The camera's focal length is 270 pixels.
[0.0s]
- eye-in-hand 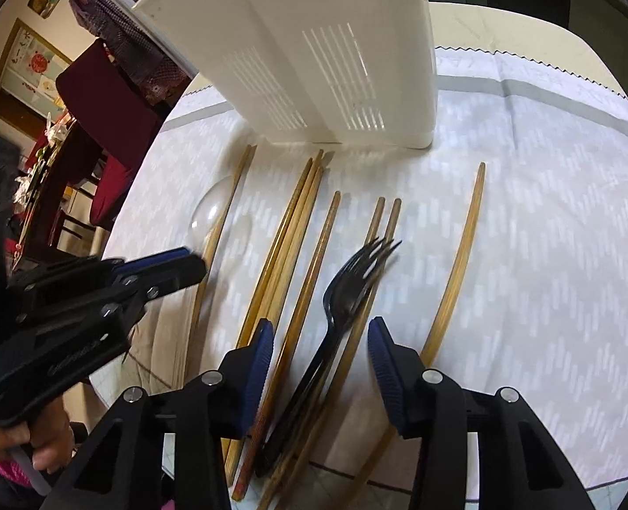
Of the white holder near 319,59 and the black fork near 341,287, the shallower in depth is the white holder.
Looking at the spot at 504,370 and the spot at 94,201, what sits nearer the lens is the spot at 504,370.
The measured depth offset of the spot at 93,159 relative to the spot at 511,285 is 1.305 metres.
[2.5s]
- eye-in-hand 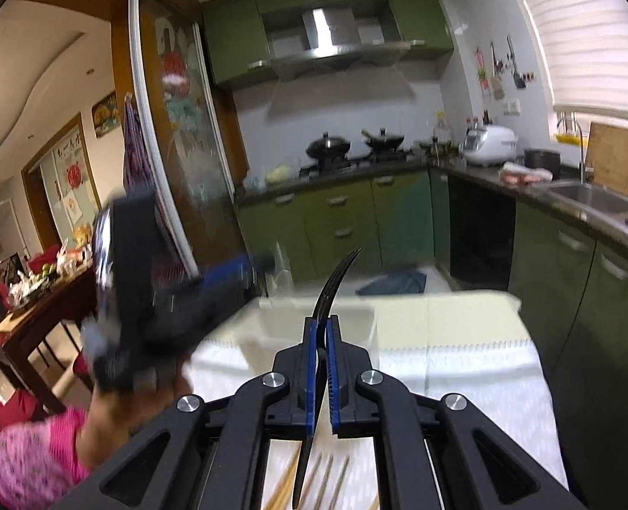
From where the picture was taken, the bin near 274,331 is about 0.293 metres away.
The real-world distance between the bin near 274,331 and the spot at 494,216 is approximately 1.051 metres.
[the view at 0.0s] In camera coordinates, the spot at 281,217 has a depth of 0.182 metres.
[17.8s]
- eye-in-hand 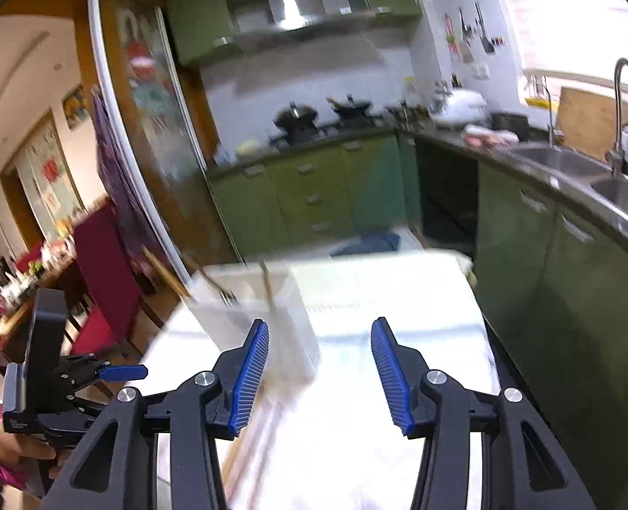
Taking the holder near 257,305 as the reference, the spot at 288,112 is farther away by 1.410 metres.
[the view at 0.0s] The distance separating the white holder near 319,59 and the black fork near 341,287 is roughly 0.119 metres.
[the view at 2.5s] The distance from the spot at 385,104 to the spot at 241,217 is 1.445 metres.
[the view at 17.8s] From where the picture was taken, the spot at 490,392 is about 0.249 metres away.
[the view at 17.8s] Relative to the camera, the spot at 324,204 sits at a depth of 1.848 metres.
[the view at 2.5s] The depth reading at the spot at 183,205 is 1.118 metres.
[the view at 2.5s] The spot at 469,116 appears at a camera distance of 1.532 metres.
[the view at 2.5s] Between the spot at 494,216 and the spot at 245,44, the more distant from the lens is the spot at 245,44.
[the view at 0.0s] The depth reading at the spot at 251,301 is 0.168 metres.
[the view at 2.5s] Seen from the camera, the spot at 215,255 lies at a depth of 1.361 metres.
